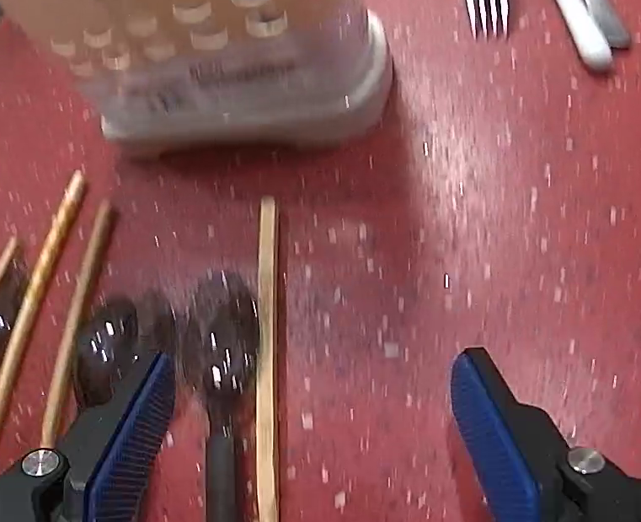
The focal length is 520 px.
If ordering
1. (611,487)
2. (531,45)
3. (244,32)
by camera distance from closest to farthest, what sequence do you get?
(611,487)
(244,32)
(531,45)

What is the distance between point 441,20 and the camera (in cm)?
24.8

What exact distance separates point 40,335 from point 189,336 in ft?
0.295

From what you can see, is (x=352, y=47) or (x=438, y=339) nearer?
(x=438, y=339)

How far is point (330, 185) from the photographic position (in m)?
0.215

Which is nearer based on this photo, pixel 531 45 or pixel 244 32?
pixel 244 32

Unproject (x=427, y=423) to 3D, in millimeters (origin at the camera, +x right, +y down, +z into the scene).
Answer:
(33, 51, 155)

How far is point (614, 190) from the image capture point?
17.2cm

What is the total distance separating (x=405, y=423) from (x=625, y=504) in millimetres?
96

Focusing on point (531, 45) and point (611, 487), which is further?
point (531, 45)

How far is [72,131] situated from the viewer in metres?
0.304

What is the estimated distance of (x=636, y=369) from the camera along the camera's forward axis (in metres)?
0.140

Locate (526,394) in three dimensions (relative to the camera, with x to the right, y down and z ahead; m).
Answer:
(0.064, 0.042, 0.149)

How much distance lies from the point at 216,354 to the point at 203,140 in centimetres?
11.5

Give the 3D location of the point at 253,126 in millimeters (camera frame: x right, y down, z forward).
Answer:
(-31, -62, 234)

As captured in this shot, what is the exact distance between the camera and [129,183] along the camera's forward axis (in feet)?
0.841

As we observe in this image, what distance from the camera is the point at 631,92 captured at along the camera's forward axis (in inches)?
7.44

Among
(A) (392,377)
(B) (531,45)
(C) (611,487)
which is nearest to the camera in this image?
(C) (611,487)

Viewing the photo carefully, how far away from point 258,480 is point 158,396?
0.068 meters

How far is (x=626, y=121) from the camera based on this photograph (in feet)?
0.601

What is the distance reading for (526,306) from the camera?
0.163m

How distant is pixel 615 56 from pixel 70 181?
300 millimetres

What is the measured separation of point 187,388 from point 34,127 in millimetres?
255
